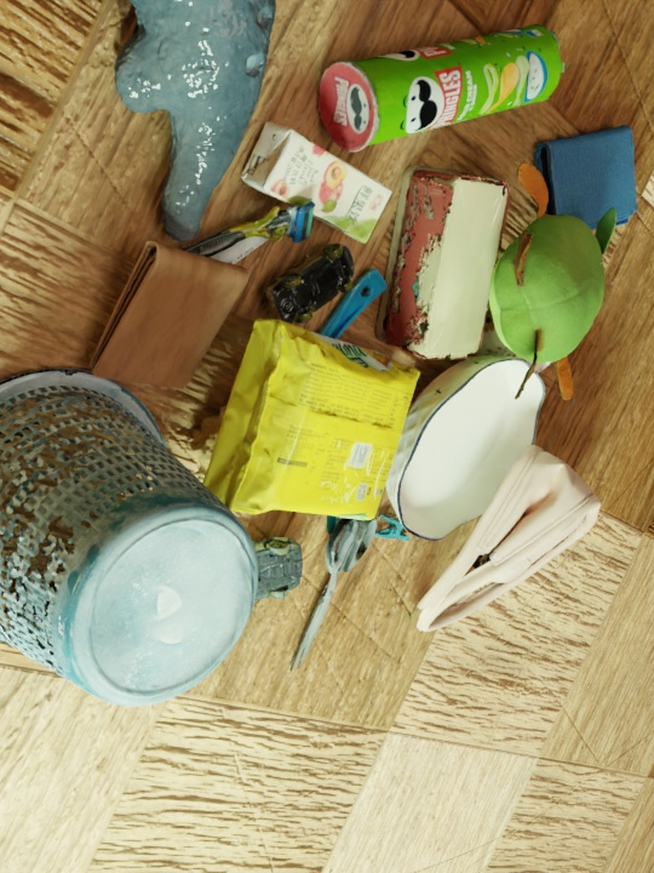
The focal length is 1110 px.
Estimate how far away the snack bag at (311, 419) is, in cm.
94.5
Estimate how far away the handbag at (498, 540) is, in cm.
118.1
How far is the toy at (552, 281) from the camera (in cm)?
102.9
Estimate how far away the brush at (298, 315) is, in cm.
97.7
